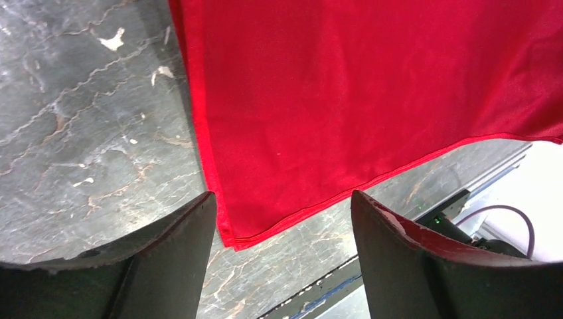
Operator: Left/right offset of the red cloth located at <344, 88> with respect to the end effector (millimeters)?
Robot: right by 46 millimeters
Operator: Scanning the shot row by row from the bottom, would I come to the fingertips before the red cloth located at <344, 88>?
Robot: yes
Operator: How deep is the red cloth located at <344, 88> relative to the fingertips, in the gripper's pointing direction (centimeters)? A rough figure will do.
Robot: 10 centimeters
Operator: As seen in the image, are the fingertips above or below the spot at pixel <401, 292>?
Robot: above
